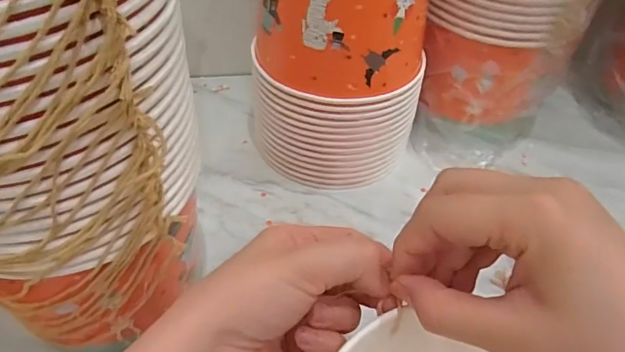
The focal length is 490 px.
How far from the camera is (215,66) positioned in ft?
1.935

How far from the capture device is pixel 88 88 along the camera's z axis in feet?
0.617

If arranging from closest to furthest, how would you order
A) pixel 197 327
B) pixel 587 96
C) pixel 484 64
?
pixel 197 327 < pixel 484 64 < pixel 587 96

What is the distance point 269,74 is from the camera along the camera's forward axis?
0.424 meters

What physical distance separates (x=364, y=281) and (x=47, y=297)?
0.179 meters

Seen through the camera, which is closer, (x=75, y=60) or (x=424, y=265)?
(x=75, y=60)

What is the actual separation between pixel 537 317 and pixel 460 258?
60 millimetres

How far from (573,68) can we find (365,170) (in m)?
0.337

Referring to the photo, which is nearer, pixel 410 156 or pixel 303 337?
pixel 303 337

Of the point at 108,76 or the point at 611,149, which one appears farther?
the point at 611,149

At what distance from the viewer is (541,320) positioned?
193mm

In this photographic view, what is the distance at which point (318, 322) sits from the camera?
248mm

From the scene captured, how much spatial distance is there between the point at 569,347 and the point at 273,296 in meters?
0.118

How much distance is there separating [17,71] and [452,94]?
402 millimetres

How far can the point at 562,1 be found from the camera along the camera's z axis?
1.317 feet

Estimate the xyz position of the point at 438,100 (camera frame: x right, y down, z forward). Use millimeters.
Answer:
(128, -77, 495)

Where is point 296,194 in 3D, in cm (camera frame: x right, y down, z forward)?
(-1.7, 1.8, 47.4)

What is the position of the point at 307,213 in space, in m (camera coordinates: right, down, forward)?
(-0.005, 0.035, 0.454)

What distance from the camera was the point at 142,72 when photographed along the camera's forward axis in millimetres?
215

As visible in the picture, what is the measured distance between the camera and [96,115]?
0.199 m

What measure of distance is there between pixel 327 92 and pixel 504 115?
19.7cm

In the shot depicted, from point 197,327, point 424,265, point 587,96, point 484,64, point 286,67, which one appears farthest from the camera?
point 587,96

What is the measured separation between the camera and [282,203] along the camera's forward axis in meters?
0.466
